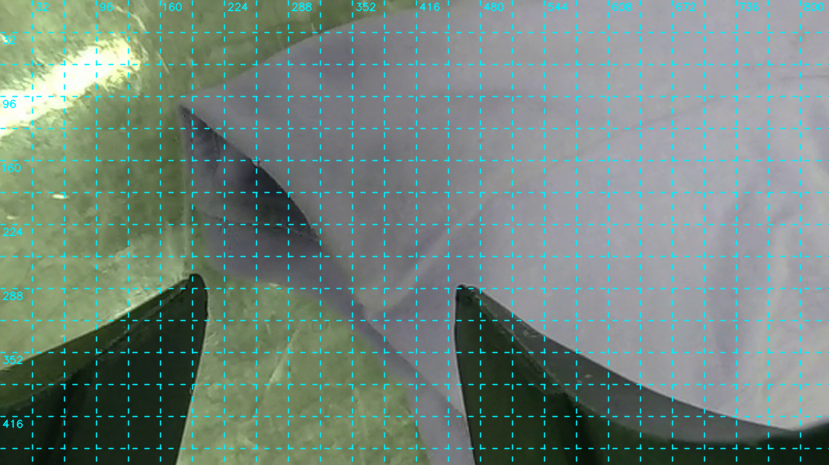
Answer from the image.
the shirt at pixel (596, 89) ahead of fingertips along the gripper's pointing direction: 0.090 m.
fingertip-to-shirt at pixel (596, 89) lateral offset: 0.091 m to the right.
